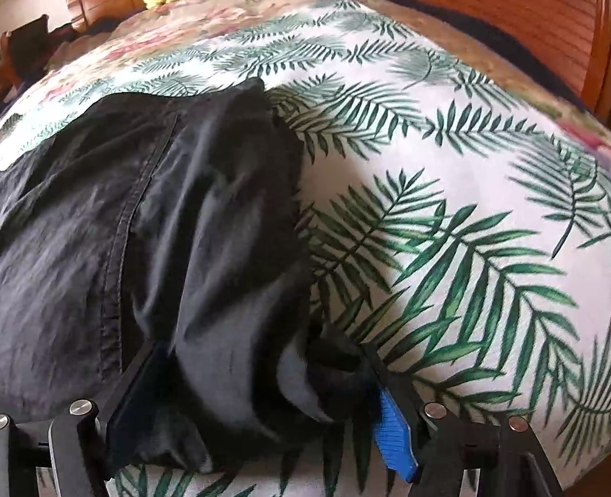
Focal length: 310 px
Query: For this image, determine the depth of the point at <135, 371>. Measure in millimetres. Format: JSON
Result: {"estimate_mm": 80}
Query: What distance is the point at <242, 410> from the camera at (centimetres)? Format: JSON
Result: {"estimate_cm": 8.8}
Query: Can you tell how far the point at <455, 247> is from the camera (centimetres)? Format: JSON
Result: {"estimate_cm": 14.4}
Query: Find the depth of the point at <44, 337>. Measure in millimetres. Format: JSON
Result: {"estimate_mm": 99}
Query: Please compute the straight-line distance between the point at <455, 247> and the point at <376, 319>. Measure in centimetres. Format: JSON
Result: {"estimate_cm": 5.5}
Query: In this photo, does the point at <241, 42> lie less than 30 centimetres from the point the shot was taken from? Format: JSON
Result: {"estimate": false}
